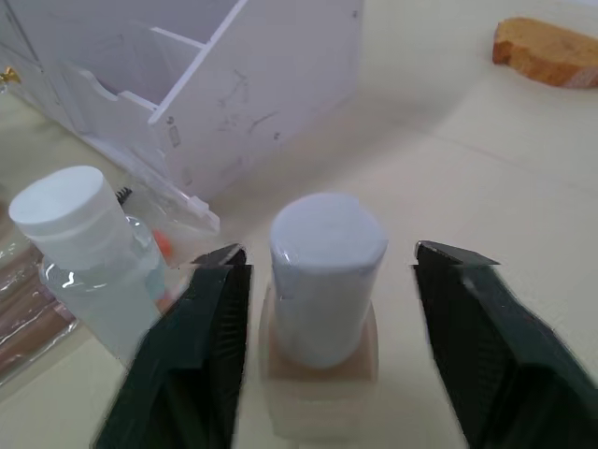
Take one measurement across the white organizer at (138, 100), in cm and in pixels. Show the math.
Real size ≈ 25.4 cm
Opposite edges: (26, 100), (341, 100)
Apparent size = 341 − 26 = 315 px
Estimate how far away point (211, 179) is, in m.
0.23
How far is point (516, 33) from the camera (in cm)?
33.6
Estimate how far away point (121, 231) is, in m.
0.10
